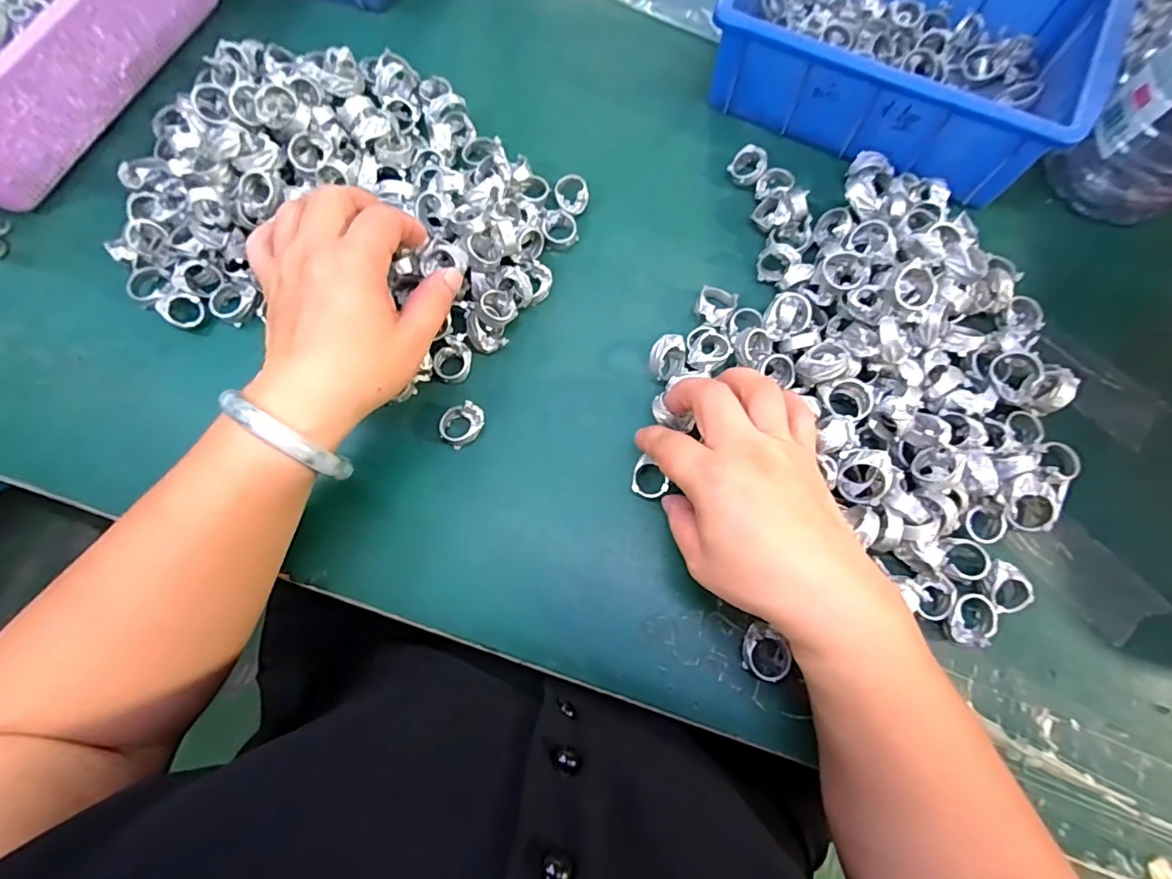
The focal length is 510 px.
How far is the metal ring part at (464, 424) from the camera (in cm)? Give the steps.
Edge pixels: (474, 403), (448, 445)
True span ≈ 3.0 cm
Apparent span = √((474 - 448)² + (445 - 403)²) = 49 px
Distance = focal length · true span / apparent span = 510 · 3.0 / 49 = 31.2 cm
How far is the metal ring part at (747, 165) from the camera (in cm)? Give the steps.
Edge pixels: (761, 147), (734, 184)
True span ≈ 3.3 cm
Apparent span = √((761 - 734)² + (184 - 147)²) = 46 px
Distance = focal length · true span / apparent span = 510 · 3.3 / 46 = 36.6 cm
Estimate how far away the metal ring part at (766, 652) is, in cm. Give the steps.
Edge pixels: (765, 623), (766, 682)
True span ≈ 3.3 cm
Apparent span = √((766 - 765)² + (682 - 623)²) = 59 px
Distance = focal length · true span / apparent span = 510 · 3.3 / 59 = 28.5 cm
